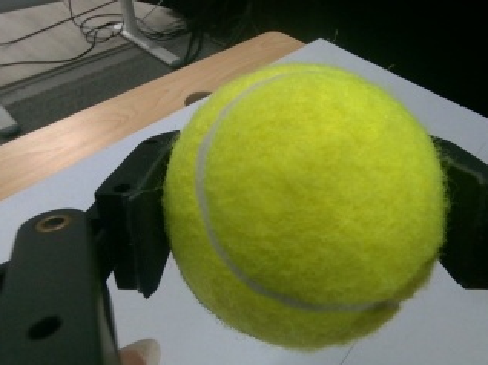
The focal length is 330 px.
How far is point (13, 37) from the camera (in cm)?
176.7
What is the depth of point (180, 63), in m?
1.72
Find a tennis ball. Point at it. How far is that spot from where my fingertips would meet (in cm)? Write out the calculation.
Where the fingertips would meet: at (286, 169), depth ≈ 10.8 cm
Tennis ball: at (303, 203), depth ≈ 4.9 cm
Forward = object depth − fingertip depth = 4.9 − 10.8 = -5.9 cm
Right of the fingertips ≈ 0.0 cm
Down from the fingertips ≈ 0.7 cm
Distance = √(forward² + right² + down²) = √((-5.9)² + 0.0² + 0.7²) = 5.9 cm
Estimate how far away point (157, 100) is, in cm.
45.0
